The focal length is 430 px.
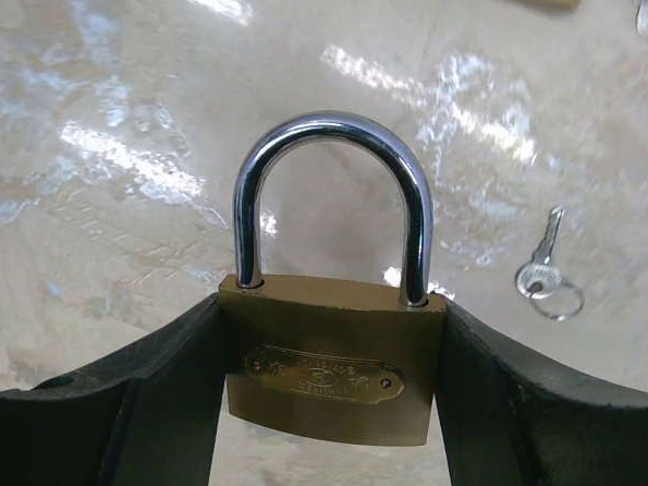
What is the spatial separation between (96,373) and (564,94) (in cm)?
19.8

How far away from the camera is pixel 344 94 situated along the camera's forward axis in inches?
7.40

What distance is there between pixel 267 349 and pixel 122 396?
0.057 meters

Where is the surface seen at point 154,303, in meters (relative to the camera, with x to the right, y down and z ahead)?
(-0.088, 0.031, 0.223)

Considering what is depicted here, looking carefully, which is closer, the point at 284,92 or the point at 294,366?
the point at 294,366

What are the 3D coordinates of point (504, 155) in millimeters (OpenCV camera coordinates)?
(81, -39, 190)

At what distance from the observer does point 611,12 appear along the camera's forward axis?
17.2 cm

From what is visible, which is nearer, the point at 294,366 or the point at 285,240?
the point at 294,366

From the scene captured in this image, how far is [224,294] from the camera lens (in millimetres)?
126

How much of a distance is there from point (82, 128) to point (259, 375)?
5.90 inches

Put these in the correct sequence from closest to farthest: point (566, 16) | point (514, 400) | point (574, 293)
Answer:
point (514, 400)
point (566, 16)
point (574, 293)

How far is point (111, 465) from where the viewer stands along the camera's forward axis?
6.6 cm

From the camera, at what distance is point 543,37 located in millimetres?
176

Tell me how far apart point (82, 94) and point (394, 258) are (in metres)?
0.162

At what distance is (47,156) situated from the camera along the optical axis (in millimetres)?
205

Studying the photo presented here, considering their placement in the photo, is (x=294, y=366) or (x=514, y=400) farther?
(x=294, y=366)

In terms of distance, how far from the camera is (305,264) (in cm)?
21.1

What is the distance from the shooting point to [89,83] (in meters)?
0.194

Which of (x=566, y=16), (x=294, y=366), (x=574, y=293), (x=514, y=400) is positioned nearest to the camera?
(x=514, y=400)

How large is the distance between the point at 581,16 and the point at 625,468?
185 millimetres

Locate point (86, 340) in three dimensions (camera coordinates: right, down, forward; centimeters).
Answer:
(-12.8, 5.3, 23.2)

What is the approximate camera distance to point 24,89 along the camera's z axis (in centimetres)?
19.7
